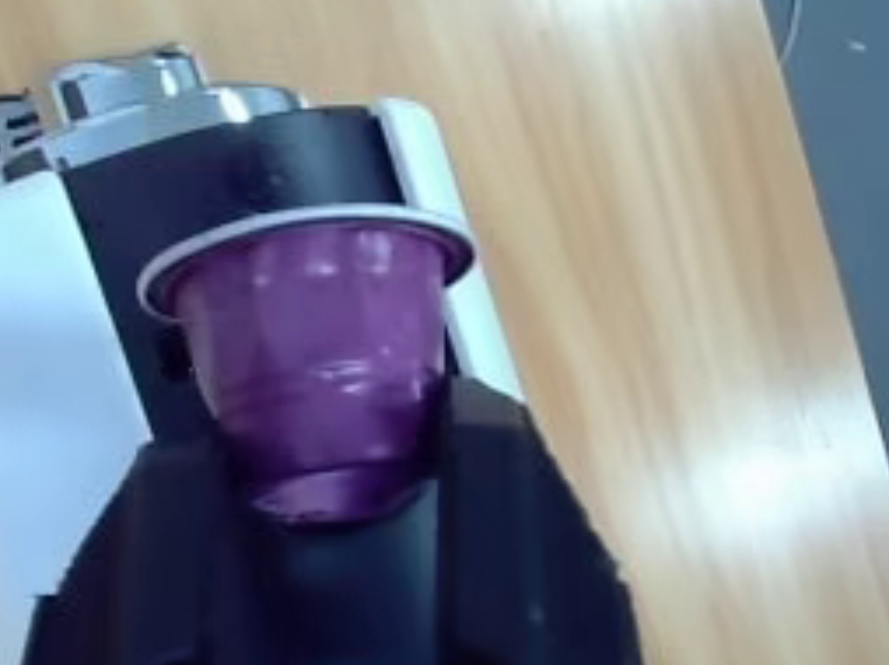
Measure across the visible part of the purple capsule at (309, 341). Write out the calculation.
Actual size ~ 3.2 cm
Endpoints: (309, 222), (309, 526)
Apparent size = 526 - 222 = 304 px
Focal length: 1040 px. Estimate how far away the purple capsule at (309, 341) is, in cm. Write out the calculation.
Distance = focal length * actual size / apparent size = 1040 * 3.2 / 304 = 10.9 cm
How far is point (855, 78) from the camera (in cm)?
157.0
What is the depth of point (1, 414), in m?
0.144
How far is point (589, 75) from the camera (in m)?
0.438
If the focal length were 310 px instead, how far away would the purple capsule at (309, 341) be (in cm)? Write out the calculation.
Distance = focal length * actual size / apparent size = 310 * 3.2 / 304 = 3.3 cm
